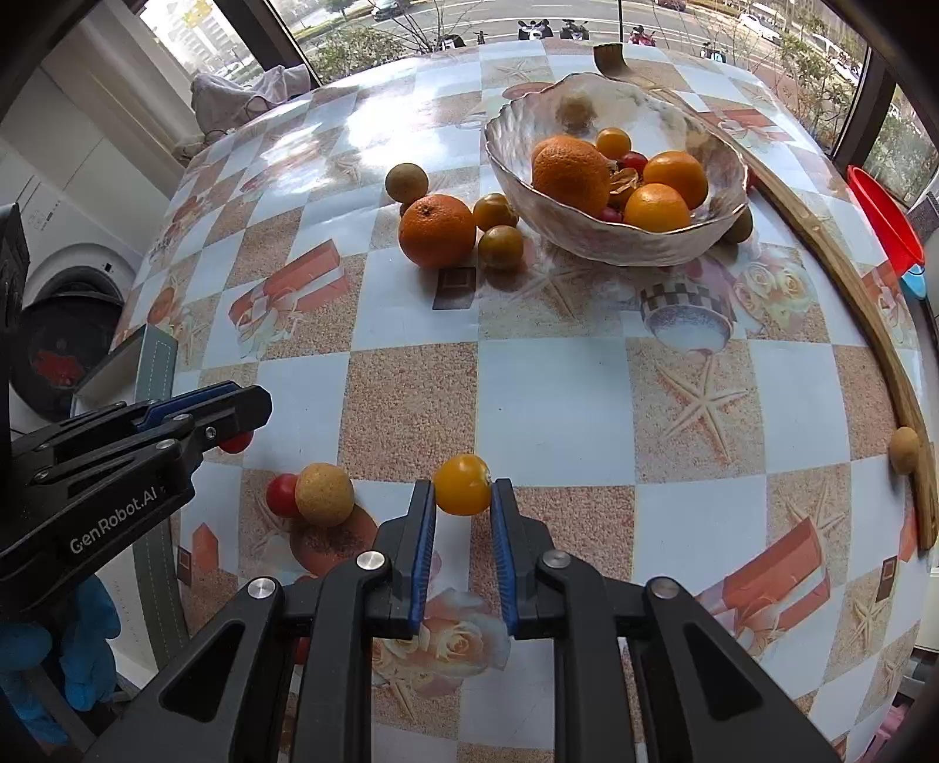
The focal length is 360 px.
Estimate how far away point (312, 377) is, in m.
0.178
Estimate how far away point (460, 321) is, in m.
0.166
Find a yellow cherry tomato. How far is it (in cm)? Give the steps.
Position in the image: (462, 485)
Opposite edges: (456, 453), (468, 516)
Apparent span = sqrt((468 - 456)^2 + (516 - 453)^2) = 64 px
Real span ≈ 2.2 cm
Distance from the camera = focal length * real span / apparent span = 360 * 2.2 / 64 = 12.4 cm
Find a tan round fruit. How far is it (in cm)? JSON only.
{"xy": [324, 493], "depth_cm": 13.6}
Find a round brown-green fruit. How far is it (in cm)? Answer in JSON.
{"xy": [406, 181], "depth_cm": 17.9}
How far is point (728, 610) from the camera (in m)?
0.101
